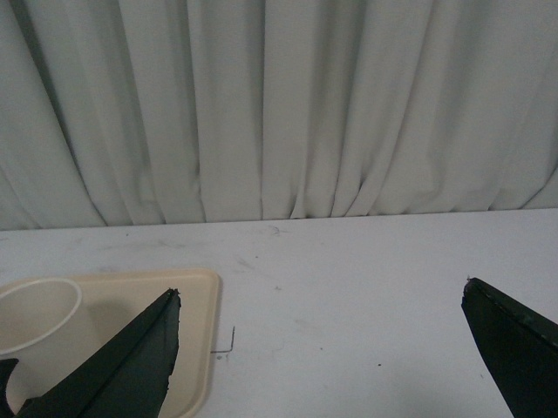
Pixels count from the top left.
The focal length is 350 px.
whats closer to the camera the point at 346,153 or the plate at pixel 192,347 The plate at pixel 192,347
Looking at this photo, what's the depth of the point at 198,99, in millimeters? 477 mm
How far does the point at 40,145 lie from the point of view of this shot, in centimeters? 49.8 cm
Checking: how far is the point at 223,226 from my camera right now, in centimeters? 60.5 cm
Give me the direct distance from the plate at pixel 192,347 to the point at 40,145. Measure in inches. 14.5 in
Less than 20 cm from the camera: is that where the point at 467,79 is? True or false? False
